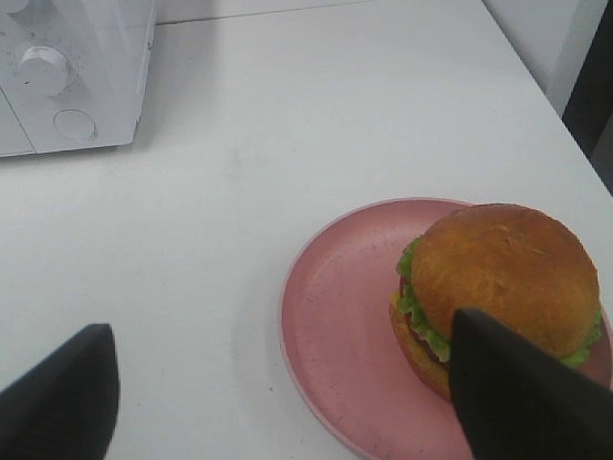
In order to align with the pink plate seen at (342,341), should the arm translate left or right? Right.
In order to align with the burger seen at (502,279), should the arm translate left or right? Right.
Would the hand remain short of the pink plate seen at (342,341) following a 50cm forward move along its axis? No.
